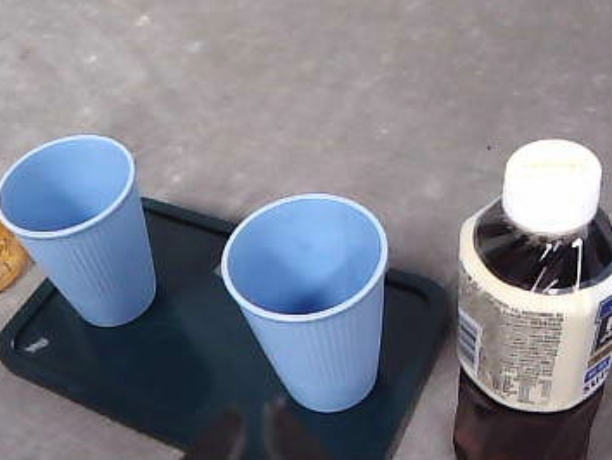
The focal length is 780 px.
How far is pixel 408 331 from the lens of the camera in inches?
18.71

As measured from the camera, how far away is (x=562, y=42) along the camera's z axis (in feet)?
2.102

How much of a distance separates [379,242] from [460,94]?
0.872 feet

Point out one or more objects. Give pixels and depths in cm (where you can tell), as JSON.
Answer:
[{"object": "dark bottle", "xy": [540, 325], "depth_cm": 28.7}, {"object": "cups", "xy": [78, 223]}, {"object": "tray", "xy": [187, 370], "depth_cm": 47.4}]

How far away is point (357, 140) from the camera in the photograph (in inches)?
23.45

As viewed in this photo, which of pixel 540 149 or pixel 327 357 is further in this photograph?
pixel 327 357

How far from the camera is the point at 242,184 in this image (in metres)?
0.582

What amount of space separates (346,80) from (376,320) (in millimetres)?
297

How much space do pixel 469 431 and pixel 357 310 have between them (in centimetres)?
7.9

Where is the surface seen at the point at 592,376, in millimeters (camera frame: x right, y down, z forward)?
(113, 58, 318)

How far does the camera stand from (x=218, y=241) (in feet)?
1.780

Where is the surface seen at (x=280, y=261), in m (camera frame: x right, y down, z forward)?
(-0.014, 0.018, 0.432)

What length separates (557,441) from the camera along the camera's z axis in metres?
0.353

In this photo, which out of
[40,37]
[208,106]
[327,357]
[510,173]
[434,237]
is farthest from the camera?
[40,37]

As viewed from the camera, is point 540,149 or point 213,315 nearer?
point 540,149

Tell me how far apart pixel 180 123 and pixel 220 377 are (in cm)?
25.1

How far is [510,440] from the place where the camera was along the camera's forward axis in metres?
0.355

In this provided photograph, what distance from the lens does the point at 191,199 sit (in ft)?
1.895
